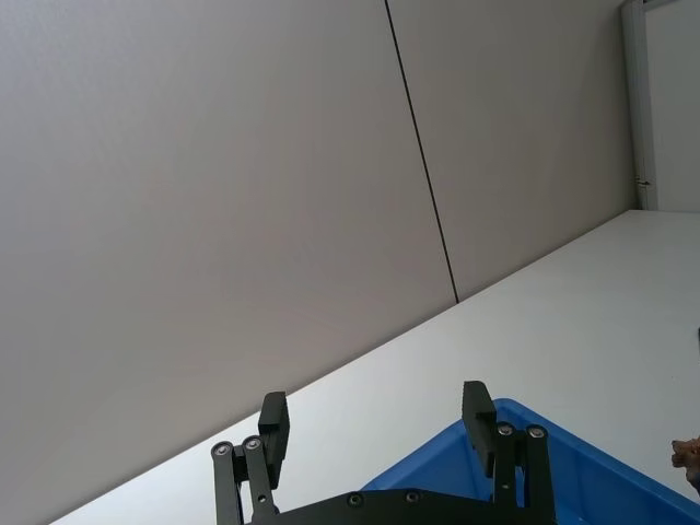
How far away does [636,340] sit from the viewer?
18.37 inches

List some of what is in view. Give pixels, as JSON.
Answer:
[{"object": "brown shaggy toy figurine", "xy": [688, 451]}]

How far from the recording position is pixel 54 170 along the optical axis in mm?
411

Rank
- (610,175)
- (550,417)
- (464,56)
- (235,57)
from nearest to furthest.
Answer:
(550,417)
(235,57)
(464,56)
(610,175)

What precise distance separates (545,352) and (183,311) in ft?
1.362

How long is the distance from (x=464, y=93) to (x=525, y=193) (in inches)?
7.68

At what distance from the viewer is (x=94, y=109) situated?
42.0 centimetres

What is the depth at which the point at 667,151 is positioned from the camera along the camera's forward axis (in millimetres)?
698

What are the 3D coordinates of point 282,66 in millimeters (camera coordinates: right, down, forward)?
(-80, -219, 496)

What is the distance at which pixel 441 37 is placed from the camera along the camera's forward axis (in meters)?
0.579

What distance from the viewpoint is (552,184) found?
0.715 meters

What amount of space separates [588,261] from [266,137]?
52.1 cm

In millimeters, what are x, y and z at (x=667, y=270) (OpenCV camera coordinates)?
(430, 20, 581)

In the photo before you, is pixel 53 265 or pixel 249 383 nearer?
pixel 53 265

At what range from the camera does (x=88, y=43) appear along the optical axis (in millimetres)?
410

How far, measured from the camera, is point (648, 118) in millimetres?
705

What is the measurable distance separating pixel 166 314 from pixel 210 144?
19.4cm

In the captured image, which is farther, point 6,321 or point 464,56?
point 464,56
